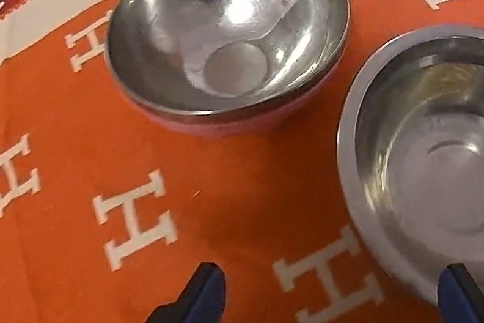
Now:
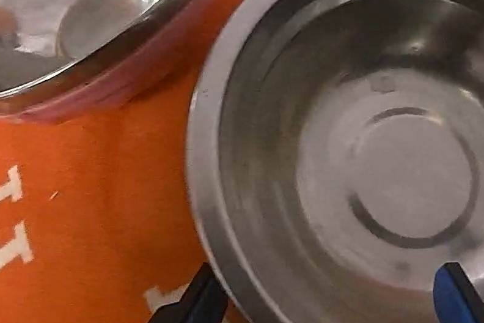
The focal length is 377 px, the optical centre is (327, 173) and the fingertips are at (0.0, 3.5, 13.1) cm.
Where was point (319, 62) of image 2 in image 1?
[397, 110]
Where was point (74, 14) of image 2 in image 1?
[217, 59]
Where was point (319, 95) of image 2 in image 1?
[397, 132]
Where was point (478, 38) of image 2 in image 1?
out of view
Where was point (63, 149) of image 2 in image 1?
[205, 159]
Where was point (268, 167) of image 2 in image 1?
[369, 181]
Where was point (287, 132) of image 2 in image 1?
[378, 157]
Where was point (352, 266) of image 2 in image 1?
[420, 244]
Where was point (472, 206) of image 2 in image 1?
out of view
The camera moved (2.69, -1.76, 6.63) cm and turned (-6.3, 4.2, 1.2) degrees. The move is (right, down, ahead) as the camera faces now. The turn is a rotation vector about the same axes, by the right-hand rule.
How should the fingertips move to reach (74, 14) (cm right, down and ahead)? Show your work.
Same point in image 1: (217, 59)
Lens distortion: too large to triangulate
Depth by eye ≈ 11.6 cm
Right of the camera ≈ -10.1 cm
Down from the camera ≈ -6.4 cm
From the fingertips = (right, down, depth) − fingertips = (-10.1, -6.4, 11.6) − (0.0, 3.5, 13.1) = (-10.1, -9.9, -1.5) cm
Between the fingers? no
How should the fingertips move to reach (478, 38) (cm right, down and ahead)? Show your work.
Same point in image 1: out of view, so can't triangulate
Depth by eye ≈ 13.4 cm
Right of the camera ≈ 6.0 cm
Down from the camera ≈ -5.4 cm
From the fingertips = (right, down, depth) − fingertips = (6.0, -5.4, 13.4) − (0.0, 3.5, 13.1) = (6.0, -8.9, 0.3) cm
Between the fingers? no
